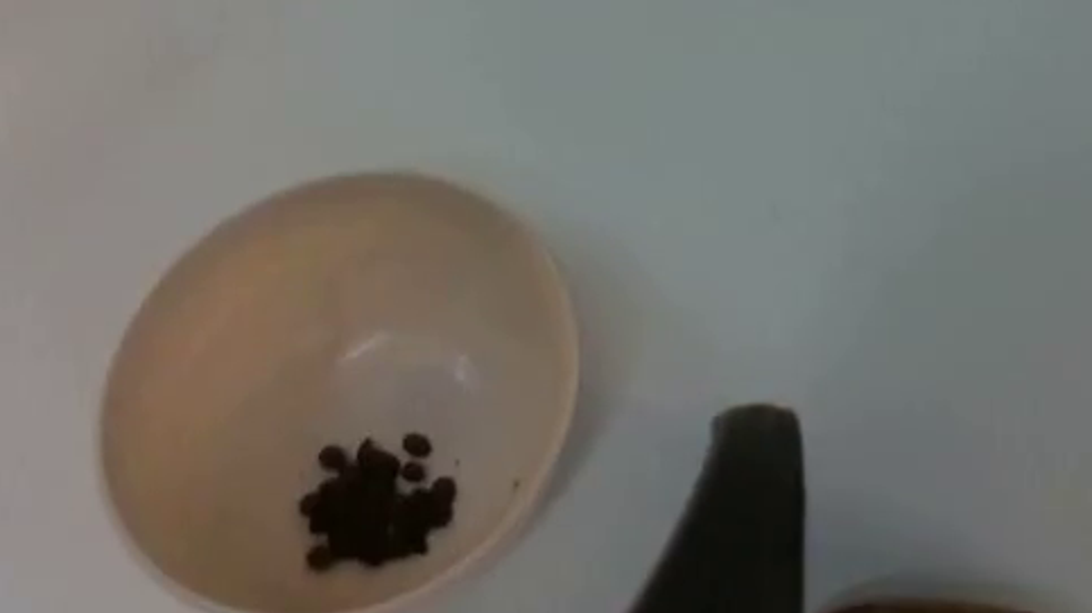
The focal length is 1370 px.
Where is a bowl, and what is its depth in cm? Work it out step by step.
Position in the image: (333, 390)
Opposite edges: (244, 210), (431, 584)
Apparent size = sqrt((431 - 244)^2 + (584 - 210)^2) = 418 px
True size: about 13.5 cm
Depth = focal length * true size / apparent size = 1370 * 13.5 / 418 = 44.2 cm
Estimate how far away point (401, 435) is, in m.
0.475
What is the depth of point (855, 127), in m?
0.541
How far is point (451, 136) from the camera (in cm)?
54.5
